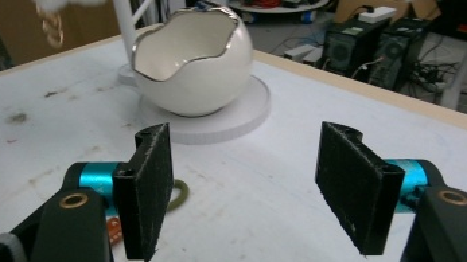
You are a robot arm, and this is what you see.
The breadth of the white egg-shaped bowl is about 12.4 centimeters.
